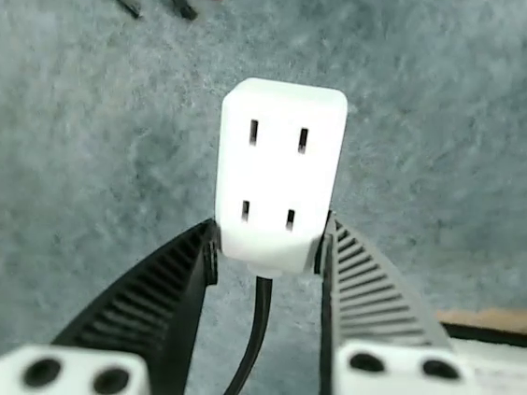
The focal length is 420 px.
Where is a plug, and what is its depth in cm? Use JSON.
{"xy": [281, 128], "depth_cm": 10.5}
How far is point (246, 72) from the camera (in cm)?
19.6
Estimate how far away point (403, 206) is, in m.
0.204
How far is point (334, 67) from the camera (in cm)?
19.0
